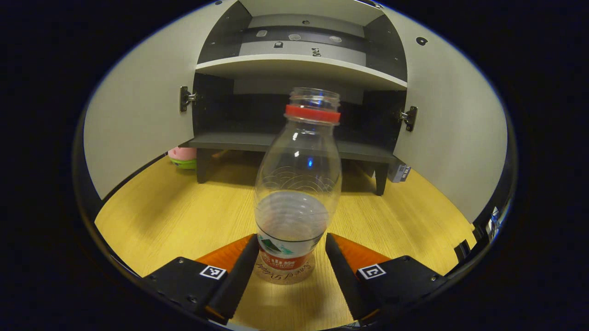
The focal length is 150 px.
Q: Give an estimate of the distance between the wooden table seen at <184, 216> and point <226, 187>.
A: 13.0 cm.
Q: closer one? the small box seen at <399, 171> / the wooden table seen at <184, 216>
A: The wooden table.
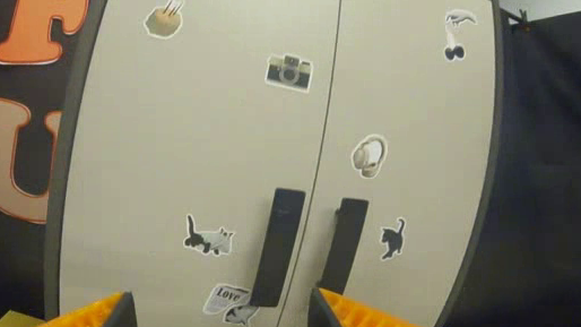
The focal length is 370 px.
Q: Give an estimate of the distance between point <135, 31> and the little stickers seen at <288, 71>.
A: 16.7 cm.
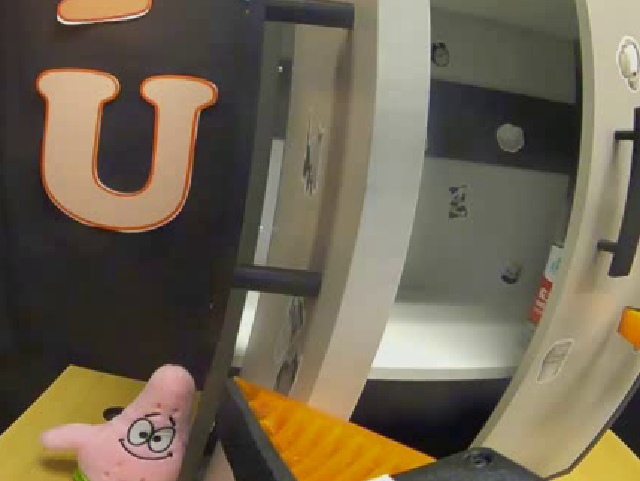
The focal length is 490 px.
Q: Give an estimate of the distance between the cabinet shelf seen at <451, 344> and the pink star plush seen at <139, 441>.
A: 34.7 cm.
